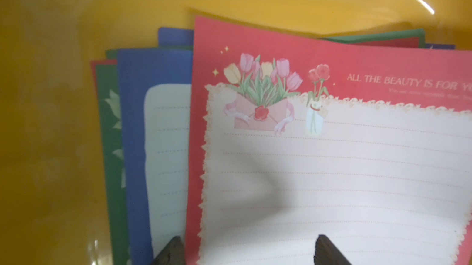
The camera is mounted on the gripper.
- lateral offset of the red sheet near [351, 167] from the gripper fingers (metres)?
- Roughly 0.055 metres right.
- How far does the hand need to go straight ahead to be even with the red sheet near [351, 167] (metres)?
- 0.027 metres along the approach axis.
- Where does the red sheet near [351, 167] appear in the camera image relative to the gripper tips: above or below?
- The red sheet near [351, 167] appears above the gripper tips in the camera image.
